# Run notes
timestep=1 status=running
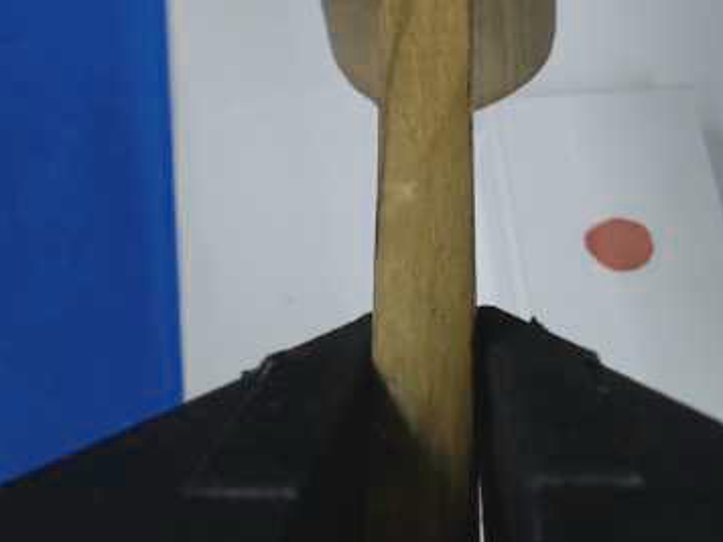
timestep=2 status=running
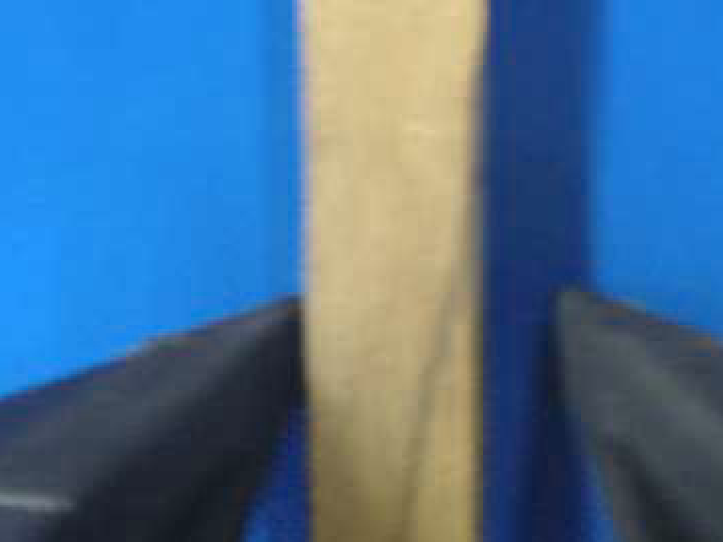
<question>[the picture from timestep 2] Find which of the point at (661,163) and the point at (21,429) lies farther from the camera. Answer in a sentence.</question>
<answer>Given the point at (661,163) and the point at (21,429), the farther one from the lens is the point at (661,163).</answer>
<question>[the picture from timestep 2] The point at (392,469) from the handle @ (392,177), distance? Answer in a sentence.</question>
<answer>The direct distance between the point at (392,469) and the handle @ (392,177) works out to 3.2 cm.</answer>
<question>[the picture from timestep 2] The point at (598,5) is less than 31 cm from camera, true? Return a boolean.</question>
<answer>true</answer>
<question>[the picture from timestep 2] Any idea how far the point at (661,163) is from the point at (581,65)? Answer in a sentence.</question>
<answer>The straight-line distance between the point at (661,163) and the point at (581,65) is 1.5 cm.</answer>
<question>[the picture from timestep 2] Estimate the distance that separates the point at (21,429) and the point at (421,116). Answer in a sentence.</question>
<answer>Measured in 3D, the distance from the point at (21,429) to the point at (421,116) is 6.1 cm.</answer>
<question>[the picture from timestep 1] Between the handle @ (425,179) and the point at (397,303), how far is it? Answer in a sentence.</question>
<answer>The real-world distance between the point at (397,303) and the handle @ (425,179) is approximately 1.3 cm.</answer>
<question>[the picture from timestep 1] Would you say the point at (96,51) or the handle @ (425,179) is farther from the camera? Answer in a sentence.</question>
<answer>Checking the point at (96,51) against the handle @ (425,179), the farther from the camera turns out to be the point at (96,51).</answer>
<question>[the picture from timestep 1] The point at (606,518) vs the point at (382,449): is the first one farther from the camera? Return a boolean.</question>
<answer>false</answer>
